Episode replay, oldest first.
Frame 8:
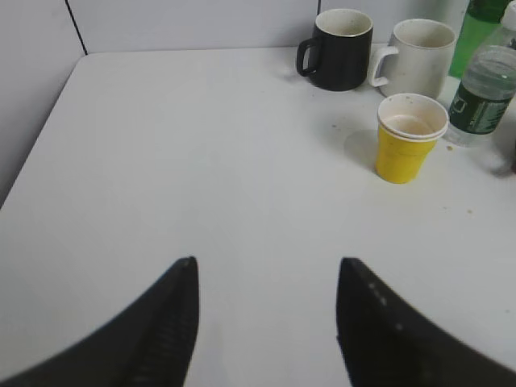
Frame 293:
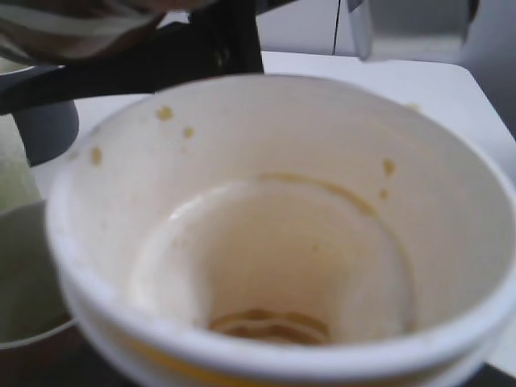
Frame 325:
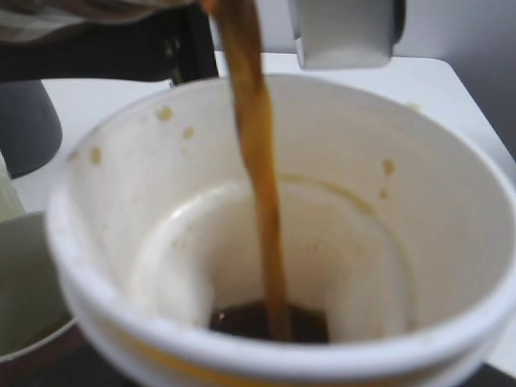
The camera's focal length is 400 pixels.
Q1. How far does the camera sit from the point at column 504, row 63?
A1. 57.4 centimetres

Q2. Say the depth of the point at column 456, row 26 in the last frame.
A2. 55.9 centimetres

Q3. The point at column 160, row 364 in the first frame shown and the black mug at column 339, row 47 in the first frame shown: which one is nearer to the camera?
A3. the point at column 160, row 364 in the first frame shown

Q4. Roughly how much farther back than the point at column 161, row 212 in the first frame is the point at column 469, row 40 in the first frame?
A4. 12.0 centimetres

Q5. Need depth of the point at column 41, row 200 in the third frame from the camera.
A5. 33.2 centimetres

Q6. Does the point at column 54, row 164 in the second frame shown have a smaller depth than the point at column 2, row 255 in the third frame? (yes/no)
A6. no

